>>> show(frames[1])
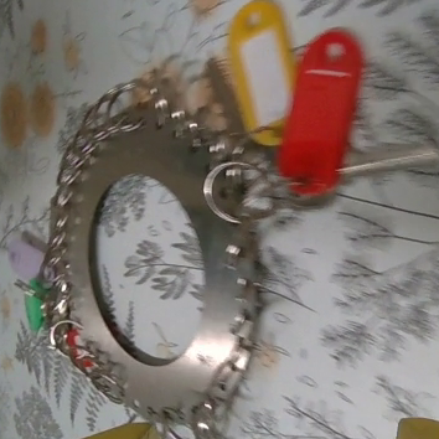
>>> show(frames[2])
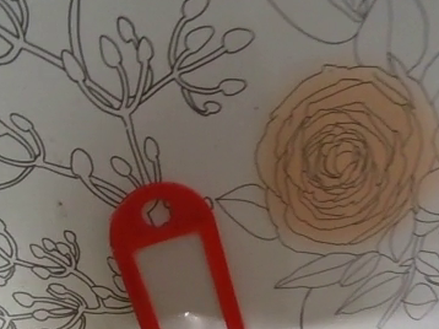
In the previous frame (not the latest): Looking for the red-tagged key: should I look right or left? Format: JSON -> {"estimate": "right"}
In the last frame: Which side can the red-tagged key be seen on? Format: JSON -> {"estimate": "left"}
